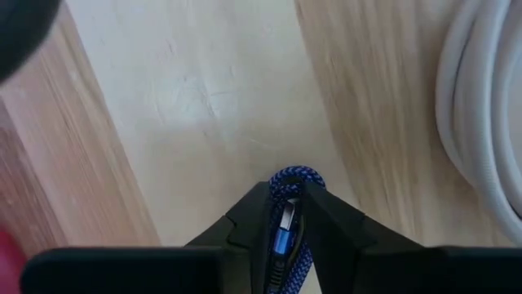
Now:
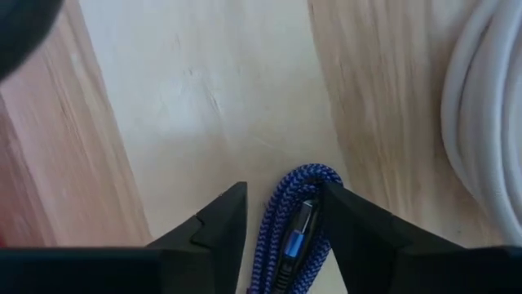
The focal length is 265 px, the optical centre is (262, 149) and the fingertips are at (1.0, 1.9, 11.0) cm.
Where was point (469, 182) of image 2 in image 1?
[466, 171]
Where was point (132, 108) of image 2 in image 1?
[130, 116]
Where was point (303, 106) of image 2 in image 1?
[295, 105]
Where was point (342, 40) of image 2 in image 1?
[331, 38]
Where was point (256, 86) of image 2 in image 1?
[249, 89]
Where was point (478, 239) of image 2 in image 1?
[478, 227]
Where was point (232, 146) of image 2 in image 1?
[228, 147]
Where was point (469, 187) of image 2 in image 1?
[466, 176]
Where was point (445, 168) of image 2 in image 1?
[443, 159]
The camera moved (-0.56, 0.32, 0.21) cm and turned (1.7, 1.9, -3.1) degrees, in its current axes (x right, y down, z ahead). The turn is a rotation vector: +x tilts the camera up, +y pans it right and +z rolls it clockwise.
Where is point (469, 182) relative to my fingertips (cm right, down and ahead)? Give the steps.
Match in image 1: (466, 171)
Lens distortion: small
Corrected for the turn = (466, 171) rotated by (-1.7, -1.9, 3.1) degrees = (451, 189)
Shift in x = 451 - 469 = -18 px
Pixels from centre = 451 - 262 = 189 px
Depth = (focal length · move right - pixels from centre · move ahead) / shift = (265 · (-0.56) - 189 · 0.21) / (-18) = (-148.4 - 39.69) / (-18) = -188.09 / (-18) = 10.4 cm
Right of the camera = (x - centre x) · depth / focal length = (469 - 262) · 10.4 / 265 = 8.1 cm
Down from the camera = (y - centre y) · depth / focal length = (182 - 149) · 10.4 / 265 = 1.3 cm
From the fingertips = (right, down, depth) - fingertips = (8.1, 1.3, 10.4) - (1.0, 1.9, 11.0) = (7.1, -0.6, -0.6) cm
Would closing now pinch that exact spot? no
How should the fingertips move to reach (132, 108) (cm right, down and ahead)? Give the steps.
Match in image 1: (130, 116)
Lens distortion: small
Corrected for the turn = (130, 116) rotated by (-1.7, -1.9, 3.1) degrees = (121, 116)
Shift in x = 121 - 132 = -11 px
Pixels from centre = 121 - 262 = -141 px
Depth = (focal length · move right - pixels from centre · move ahead) / shift = (265 · (-0.56) - (-141) · 0.21) / (-11) = (-148.4 - (-29.61)) / (-11) = -118.79 / (-11) = 10.8 cm
Right of the camera = (x - centre x) · depth / focal length = (132 - 262) · 10.8 / 265 = -5.3 cm
Down from the camera = (y - centre y) · depth / focal length = (108 - 149) · 10.8 / 265 = -1.7 cm
From the fingertips = (right, down, depth) - fingertips = (-5.3, -1.7, 10.8) - (1.0, 1.9, 11.0) = (-6.3, -3.6, -0.2) cm
Would closing now pinch that exact spot? no
